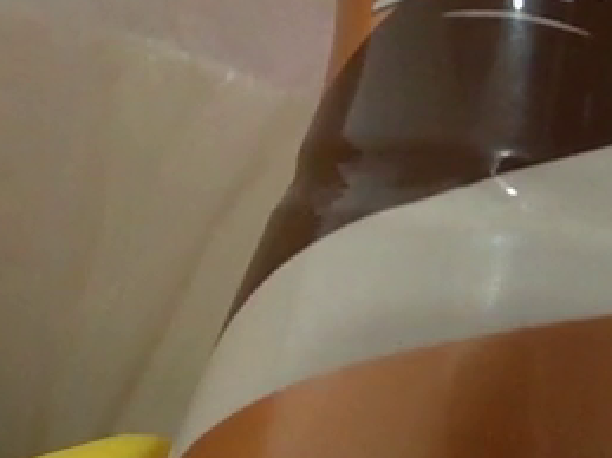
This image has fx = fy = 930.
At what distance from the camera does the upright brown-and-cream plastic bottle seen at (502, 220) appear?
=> about 6.7 cm
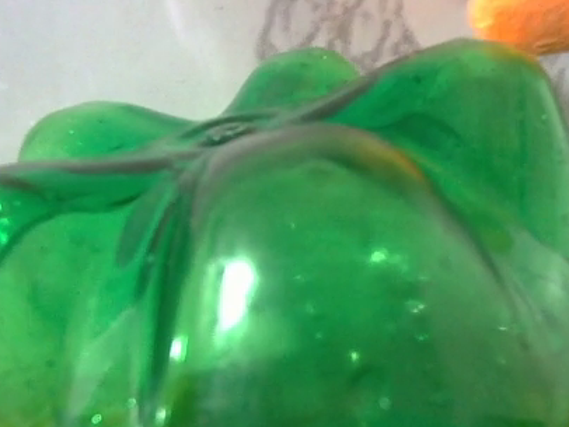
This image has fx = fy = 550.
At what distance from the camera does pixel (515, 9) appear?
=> about 6.5 cm
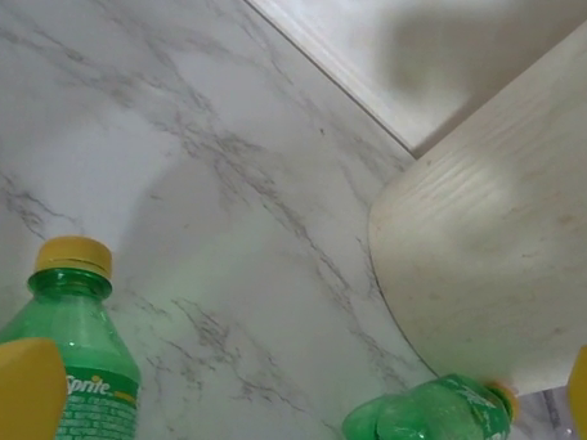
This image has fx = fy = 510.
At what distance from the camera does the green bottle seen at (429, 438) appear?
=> about 27.0 cm
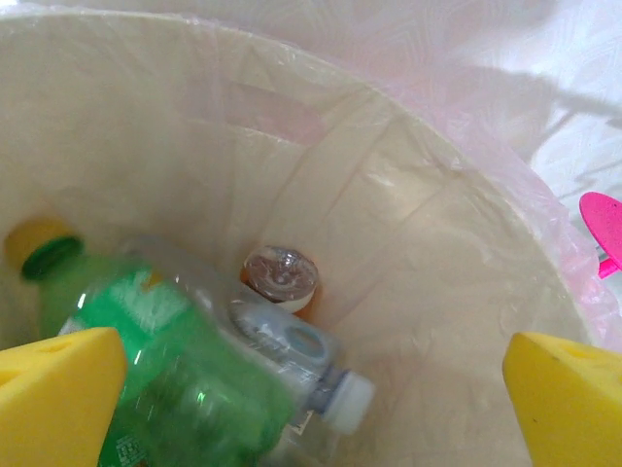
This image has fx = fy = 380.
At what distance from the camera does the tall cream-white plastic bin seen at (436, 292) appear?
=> about 22.2 cm
